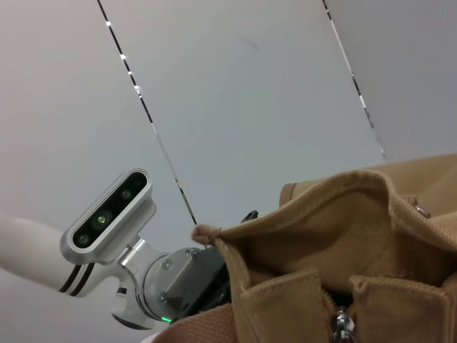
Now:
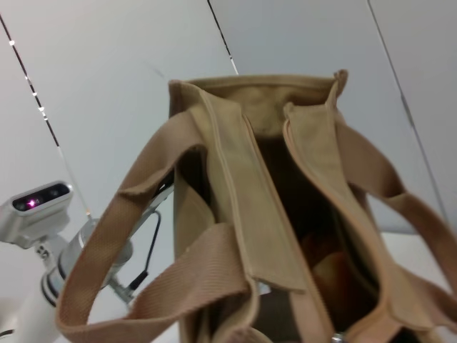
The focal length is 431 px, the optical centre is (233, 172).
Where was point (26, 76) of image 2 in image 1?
[121, 55]
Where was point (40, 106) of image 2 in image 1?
[134, 84]
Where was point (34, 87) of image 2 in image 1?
[129, 66]
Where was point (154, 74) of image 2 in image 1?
[248, 46]
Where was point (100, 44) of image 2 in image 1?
[192, 17]
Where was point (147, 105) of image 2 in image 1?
[240, 80]
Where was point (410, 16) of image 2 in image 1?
out of view
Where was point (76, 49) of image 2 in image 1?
[168, 23]
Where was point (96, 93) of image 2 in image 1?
[188, 70]
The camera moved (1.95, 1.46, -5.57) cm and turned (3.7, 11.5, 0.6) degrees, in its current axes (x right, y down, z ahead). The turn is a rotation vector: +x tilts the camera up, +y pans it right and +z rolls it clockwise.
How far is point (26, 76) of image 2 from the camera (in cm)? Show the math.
Match in image 1: (121, 55)
Lens distortion: small
With the camera's turn undone = (121, 55) rotated by (-3.7, -11.5, -0.6) degrees = (24, 78)
Shift in x = 24 - 26 = -2 px, too small to triangulate
Depth by eye ≈ 77.7 cm
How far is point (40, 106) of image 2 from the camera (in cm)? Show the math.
Match in image 1: (134, 84)
Lens distortion: small
With the camera's turn undone = (134, 84) rotated by (-3.7, -11.5, -0.6) degrees = (38, 109)
Shift in y = 109 - 106 = 3 px, too small to triangulate
Depth by eye ≈ 78.7 cm
